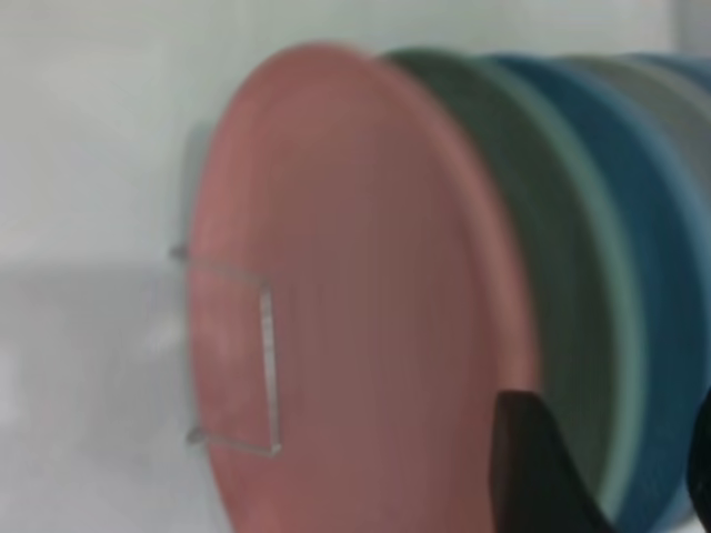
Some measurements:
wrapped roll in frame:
NO
the pink plate near (x=357, y=311) camera distance:
249 millimeters
depth of the spot at pixel (x=180, y=455):
324 millimeters
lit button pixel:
not in view
